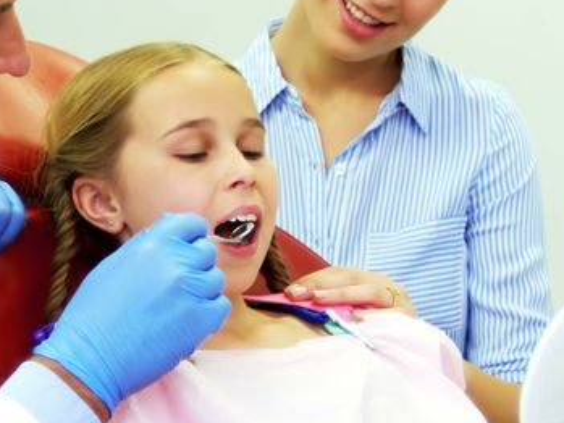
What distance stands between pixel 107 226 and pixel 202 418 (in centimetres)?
22

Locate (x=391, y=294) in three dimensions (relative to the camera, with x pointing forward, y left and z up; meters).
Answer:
(1.76, -0.12, -0.09)

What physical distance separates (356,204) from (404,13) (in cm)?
25

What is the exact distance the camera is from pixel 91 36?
336cm

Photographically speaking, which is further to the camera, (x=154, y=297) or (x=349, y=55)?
(x=349, y=55)

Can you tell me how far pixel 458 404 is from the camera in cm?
165

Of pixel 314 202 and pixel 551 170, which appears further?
pixel 551 170

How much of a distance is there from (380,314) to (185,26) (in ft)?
5.06

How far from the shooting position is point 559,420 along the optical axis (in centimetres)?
133

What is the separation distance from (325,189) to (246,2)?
3.54ft

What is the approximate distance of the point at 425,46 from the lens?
2795 millimetres

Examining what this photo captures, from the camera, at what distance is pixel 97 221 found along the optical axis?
159cm

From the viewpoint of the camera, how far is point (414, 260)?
2.00 m

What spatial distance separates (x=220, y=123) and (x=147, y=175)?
9cm

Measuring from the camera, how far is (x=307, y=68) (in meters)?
2.08

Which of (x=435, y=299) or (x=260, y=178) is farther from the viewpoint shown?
(x=435, y=299)

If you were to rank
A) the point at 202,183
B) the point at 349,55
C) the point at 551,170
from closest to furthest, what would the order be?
the point at 202,183, the point at 349,55, the point at 551,170

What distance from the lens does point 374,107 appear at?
207cm

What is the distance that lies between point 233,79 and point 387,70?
0.51 m

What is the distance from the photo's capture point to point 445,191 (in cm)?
201

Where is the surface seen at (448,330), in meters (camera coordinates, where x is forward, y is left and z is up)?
(2.02, -0.21, -0.15)

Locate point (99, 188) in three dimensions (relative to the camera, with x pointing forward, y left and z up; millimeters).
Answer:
(1596, 180, 23)

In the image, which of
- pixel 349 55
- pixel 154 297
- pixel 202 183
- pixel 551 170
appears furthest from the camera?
pixel 551 170
